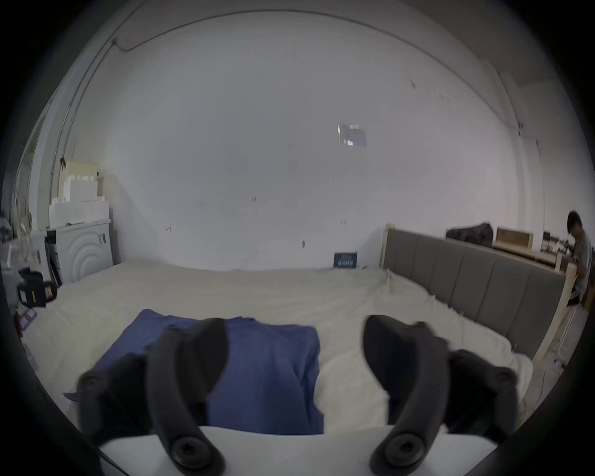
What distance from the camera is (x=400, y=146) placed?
3.730 feet

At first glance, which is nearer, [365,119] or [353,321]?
[353,321]

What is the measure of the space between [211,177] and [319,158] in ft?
2.407

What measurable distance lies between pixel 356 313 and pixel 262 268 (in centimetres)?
71.6

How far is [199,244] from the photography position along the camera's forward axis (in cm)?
109.0

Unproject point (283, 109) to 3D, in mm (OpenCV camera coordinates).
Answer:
(-95, -885, 1004)

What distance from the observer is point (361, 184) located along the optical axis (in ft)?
3.797

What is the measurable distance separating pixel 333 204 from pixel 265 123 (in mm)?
727

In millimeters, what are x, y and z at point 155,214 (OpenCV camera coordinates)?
(-1045, -174, 1017)

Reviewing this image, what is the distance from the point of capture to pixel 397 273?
37.67 inches

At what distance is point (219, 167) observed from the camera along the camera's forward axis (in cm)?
102.7

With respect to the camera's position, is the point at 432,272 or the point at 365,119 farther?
the point at 365,119

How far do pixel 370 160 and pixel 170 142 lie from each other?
1468 mm

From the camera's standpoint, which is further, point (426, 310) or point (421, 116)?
point (421, 116)

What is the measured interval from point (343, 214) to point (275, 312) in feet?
2.646

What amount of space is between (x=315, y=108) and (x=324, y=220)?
80.9 centimetres

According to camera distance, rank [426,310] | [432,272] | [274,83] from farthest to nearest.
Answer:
[274,83]
[432,272]
[426,310]

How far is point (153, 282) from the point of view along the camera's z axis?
0.731 metres

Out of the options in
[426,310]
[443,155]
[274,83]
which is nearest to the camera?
[426,310]

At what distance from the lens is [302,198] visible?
1127mm

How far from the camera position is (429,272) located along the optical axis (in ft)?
2.280

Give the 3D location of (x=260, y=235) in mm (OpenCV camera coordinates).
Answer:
(-243, -17, 1131)

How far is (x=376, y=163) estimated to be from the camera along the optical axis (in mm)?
1142
